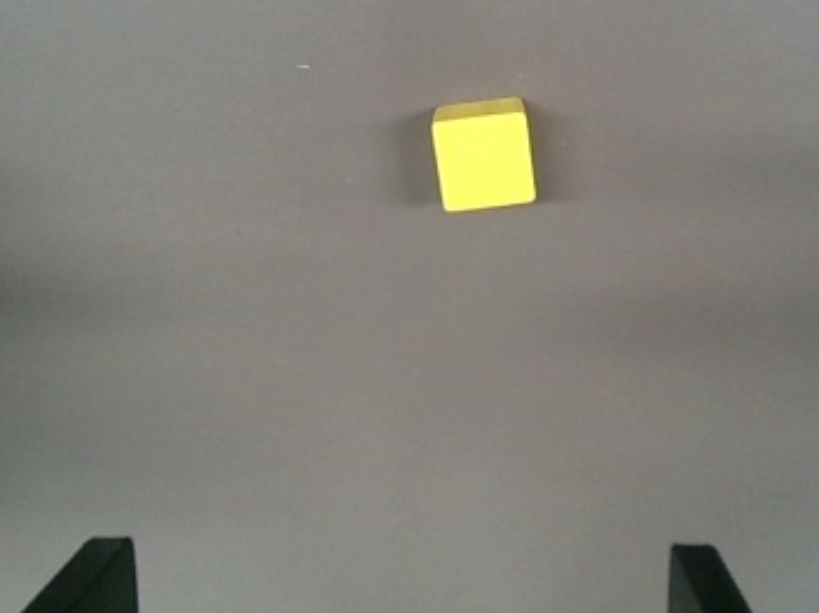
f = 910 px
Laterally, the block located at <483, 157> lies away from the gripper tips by 2.0 cm to the right.
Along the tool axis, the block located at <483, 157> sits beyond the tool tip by 31.9 cm.
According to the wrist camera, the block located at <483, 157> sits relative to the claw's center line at 6.5 cm up.
